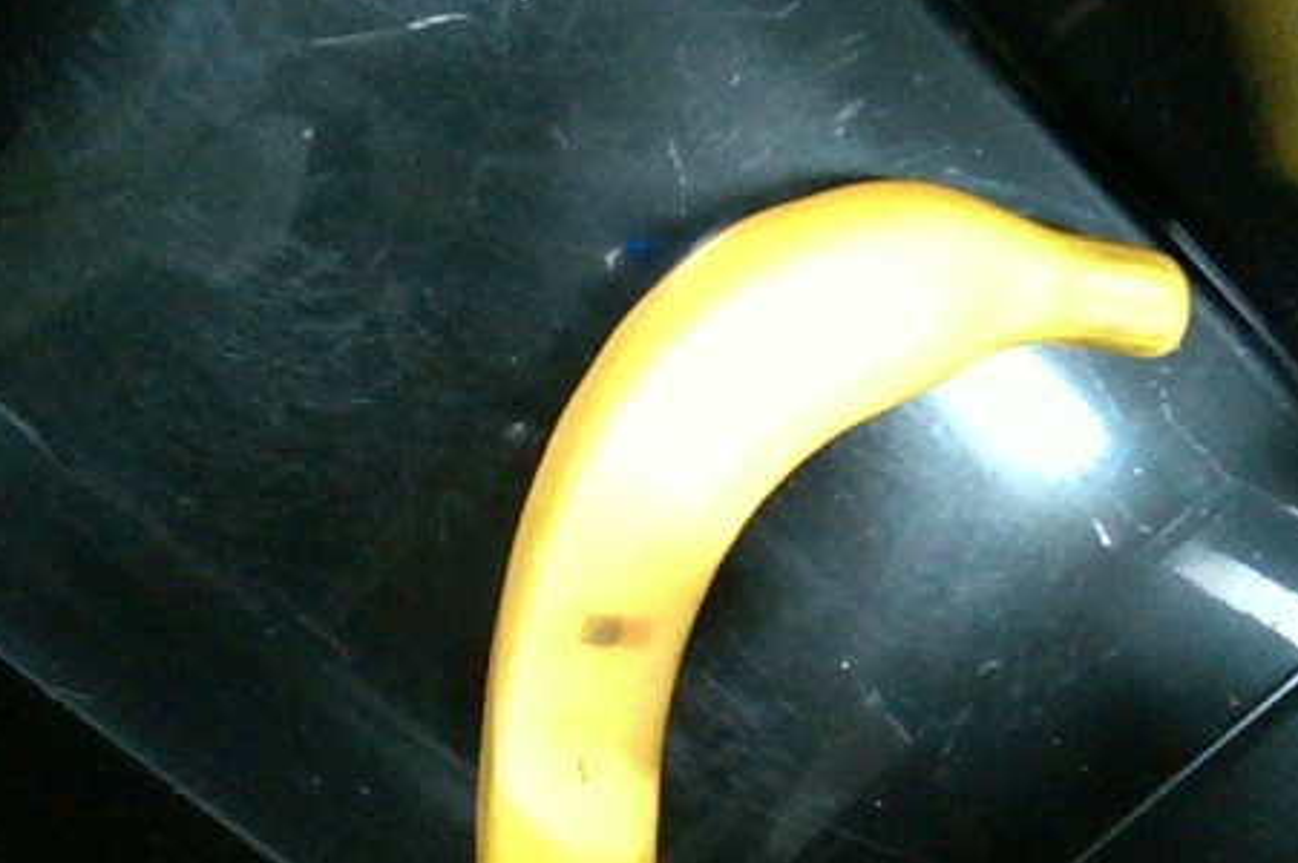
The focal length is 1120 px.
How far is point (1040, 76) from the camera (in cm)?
19.2
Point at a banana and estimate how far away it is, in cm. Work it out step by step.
Position in the image: (657, 674)
Endpoints: (479, 854), (1002, 207)
Apparent span = √((1002 - 479)² + (854 - 207)²) = 832 px
Real span ≈ 14.0 cm
Depth = focal length × real span / apparent span = 1120 × 14.0 / 832 = 18.8 cm
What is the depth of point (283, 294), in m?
0.209
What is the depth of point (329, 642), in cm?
23.1
